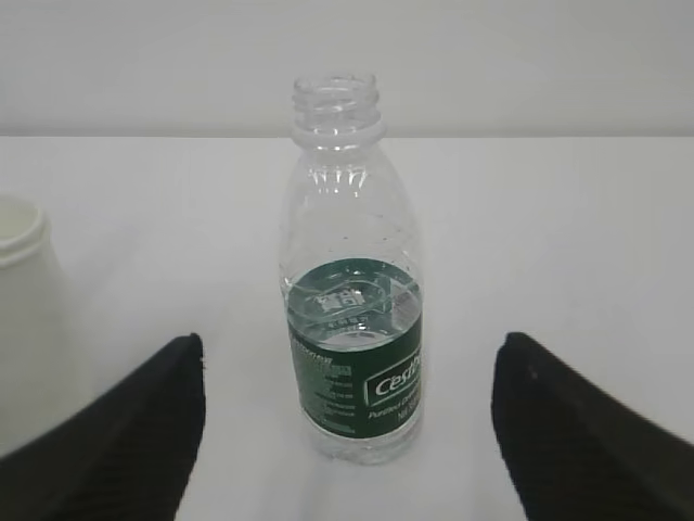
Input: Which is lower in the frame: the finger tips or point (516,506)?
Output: In the frame, point (516,506) appears lower than the finger tips.
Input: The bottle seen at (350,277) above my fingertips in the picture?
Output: Yes.
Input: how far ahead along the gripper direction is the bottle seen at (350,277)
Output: About 7.9 cm, forward only.
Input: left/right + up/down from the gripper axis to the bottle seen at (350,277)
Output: Shift 0.4 cm to the right and 2.4 cm down.
